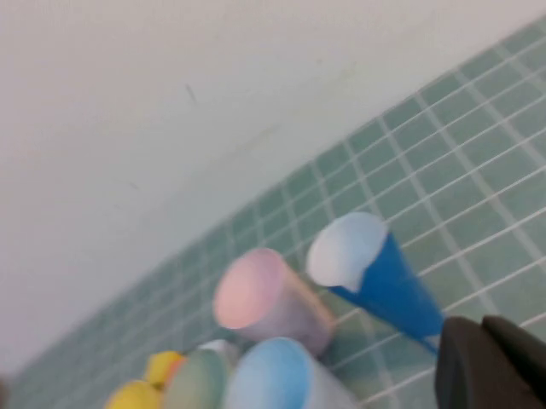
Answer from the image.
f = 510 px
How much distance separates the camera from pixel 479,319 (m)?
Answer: 0.365 metres or so.
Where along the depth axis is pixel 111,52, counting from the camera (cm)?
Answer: 52.5 centimetres or so.
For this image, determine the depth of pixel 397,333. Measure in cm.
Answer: Roughly 39.9 centimetres.
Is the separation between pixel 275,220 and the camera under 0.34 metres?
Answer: No.
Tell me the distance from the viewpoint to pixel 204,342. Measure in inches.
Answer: Maybe 21.2 inches.
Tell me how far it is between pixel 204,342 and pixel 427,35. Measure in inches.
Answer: I'd say 15.7 inches.
